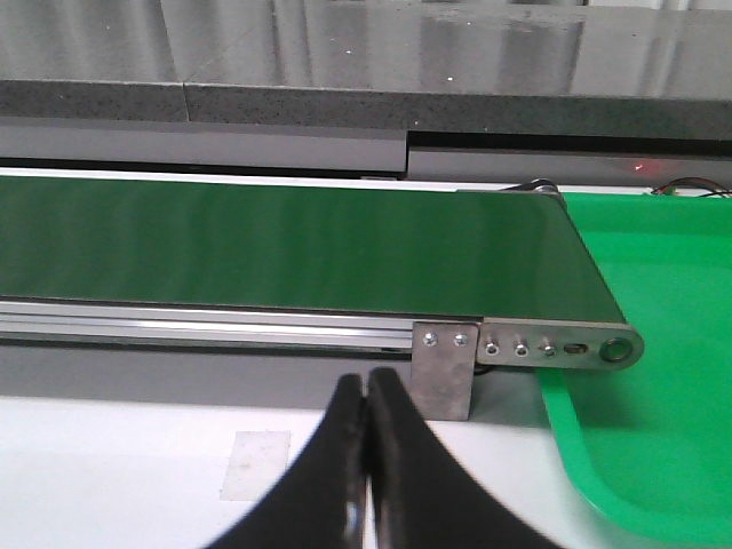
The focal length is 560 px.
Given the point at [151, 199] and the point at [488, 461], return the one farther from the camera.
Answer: the point at [151, 199]
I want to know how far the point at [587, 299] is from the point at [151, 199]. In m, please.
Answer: 0.292 metres
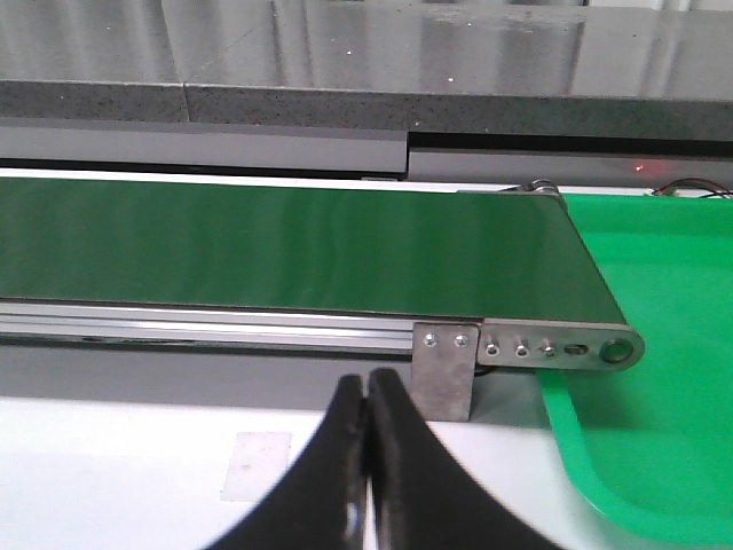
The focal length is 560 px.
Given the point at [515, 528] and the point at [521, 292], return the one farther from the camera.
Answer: the point at [521, 292]
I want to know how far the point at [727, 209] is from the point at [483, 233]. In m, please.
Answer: 0.262 metres
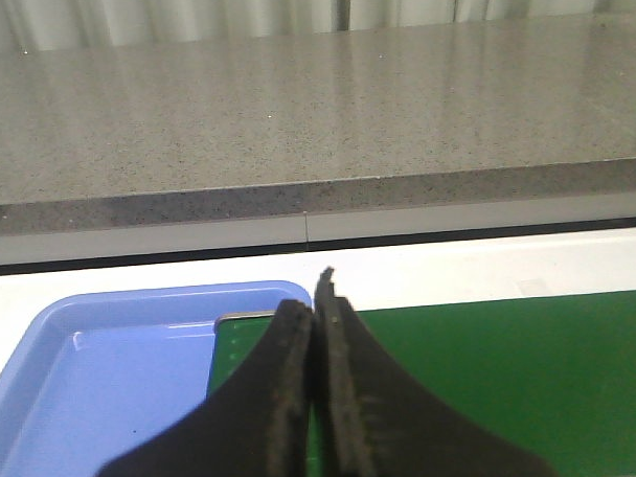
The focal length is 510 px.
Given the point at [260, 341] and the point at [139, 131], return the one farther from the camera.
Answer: the point at [139, 131]
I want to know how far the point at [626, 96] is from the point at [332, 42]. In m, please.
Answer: 0.538 metres
